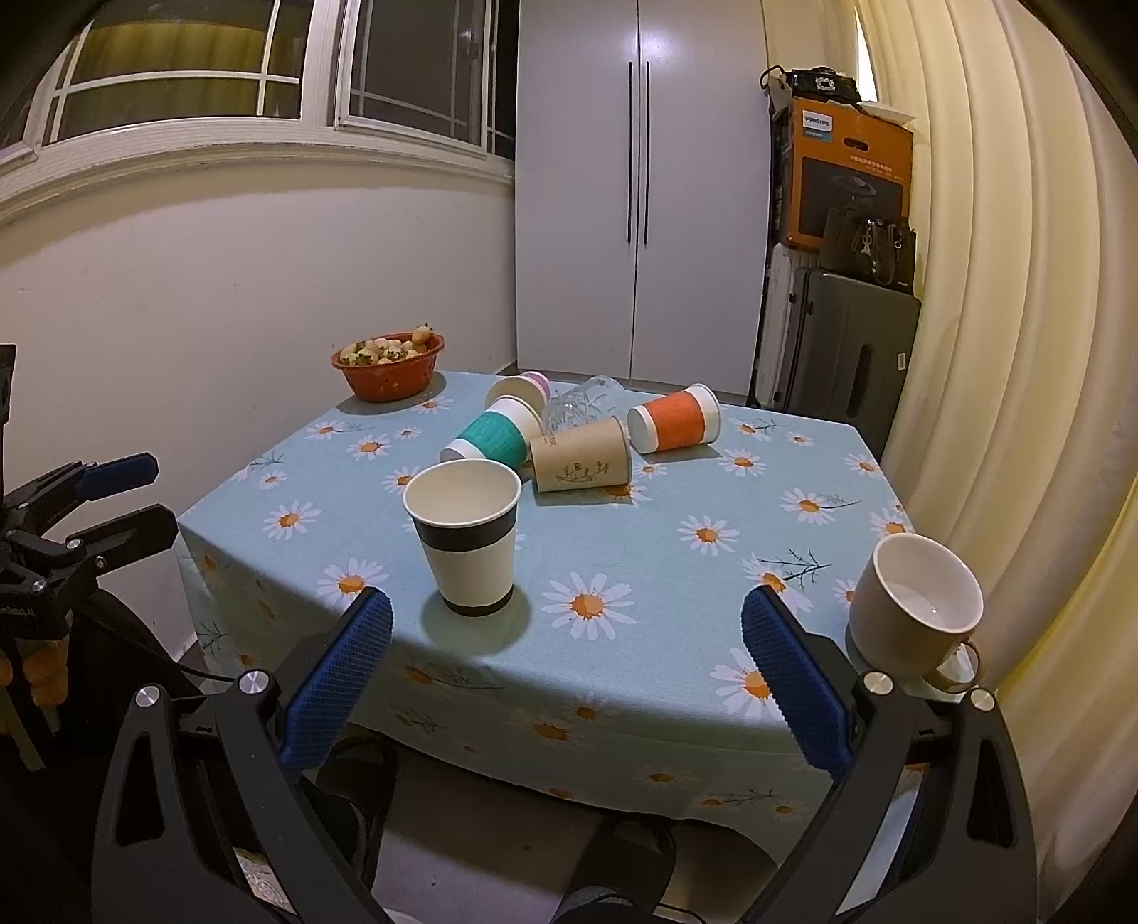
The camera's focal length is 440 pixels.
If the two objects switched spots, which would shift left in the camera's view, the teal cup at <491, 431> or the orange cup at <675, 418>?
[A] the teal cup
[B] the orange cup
B
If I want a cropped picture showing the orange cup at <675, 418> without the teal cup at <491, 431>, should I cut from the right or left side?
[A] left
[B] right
A
